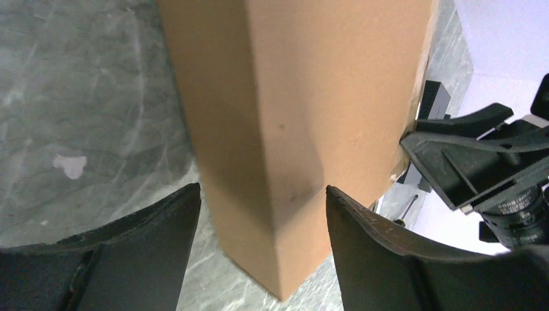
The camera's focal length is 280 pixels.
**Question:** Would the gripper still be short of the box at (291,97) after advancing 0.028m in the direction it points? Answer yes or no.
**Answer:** no

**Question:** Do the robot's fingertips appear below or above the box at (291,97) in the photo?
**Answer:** below

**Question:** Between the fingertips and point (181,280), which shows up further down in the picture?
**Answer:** point (181,280)

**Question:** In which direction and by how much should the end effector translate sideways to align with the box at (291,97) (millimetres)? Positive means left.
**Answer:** -13

